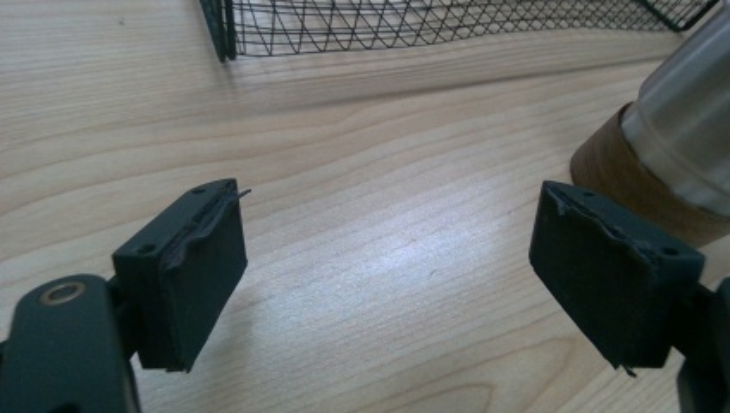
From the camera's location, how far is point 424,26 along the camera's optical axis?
23.0cm

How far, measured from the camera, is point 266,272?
0.129 metres

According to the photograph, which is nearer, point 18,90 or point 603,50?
point 18,90

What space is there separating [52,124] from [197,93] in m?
0.054

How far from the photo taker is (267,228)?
0.138 m

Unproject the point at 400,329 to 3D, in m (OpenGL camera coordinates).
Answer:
(0.012, -0.042, -0.128)

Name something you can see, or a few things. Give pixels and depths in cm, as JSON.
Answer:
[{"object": "cup", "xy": [680, 145], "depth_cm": 13.4}]

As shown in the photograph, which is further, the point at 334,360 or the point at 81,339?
the point at 334,360

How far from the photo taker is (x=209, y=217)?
8.4cm

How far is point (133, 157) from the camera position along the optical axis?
143 millimetres

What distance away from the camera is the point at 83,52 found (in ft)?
0.544

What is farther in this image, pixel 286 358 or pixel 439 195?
pixel 439 195

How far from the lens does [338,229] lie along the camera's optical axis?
14.4cm

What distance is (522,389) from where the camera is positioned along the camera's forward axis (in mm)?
125

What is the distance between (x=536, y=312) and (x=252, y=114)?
0.468 ft

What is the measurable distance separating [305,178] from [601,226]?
10.7 centimetres

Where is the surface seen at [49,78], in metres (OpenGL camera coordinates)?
(-0.132, 0.054, -0.154)

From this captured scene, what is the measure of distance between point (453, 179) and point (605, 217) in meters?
0.092
